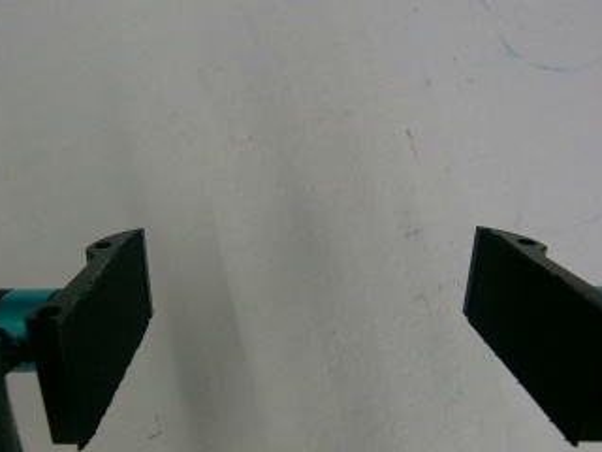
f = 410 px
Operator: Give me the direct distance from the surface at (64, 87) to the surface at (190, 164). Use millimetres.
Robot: 59
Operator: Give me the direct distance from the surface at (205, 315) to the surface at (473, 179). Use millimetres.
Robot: 131
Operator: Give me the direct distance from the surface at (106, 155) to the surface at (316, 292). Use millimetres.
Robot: 100
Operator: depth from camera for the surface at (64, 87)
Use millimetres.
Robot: 155
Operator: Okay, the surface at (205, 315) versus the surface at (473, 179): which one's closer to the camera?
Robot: surface at (205, 315)
